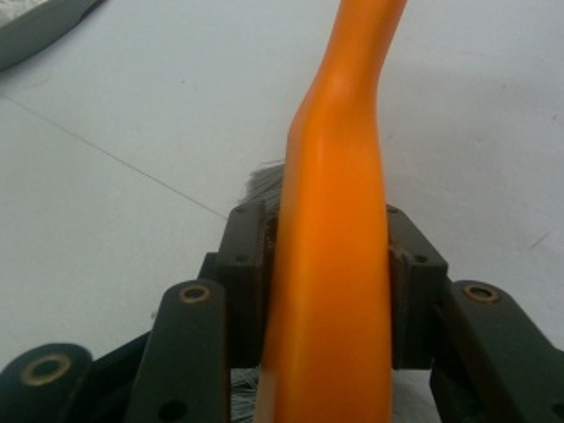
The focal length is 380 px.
Q: The spot at pixel [143, 48] or the spot at pixel [16, 325], farther from camera?
A: the spot at pixel [143, 48]
Q: The spot at pixel [439, 212] or the spot at pixel [379, 358], farther from camera?
A: the spot at pixel [439, 212]
Q: The spot at pixel [453, 145] or the spot at pixel [342, 400], farther from camera?
A: the spot at pixel [453, 145]
Q: Distance of the spot at pixel [214, 41] from the lens? [mm] No need to be exact. Don't use digits.
A: two hundred eighteen millimetres
Q: Next, the distance between the spot at pixel [214, 41] and the spot at pixel [143, 48]. [mm] No need to be exact. Don't use digits.
A: fifty-two millimetres
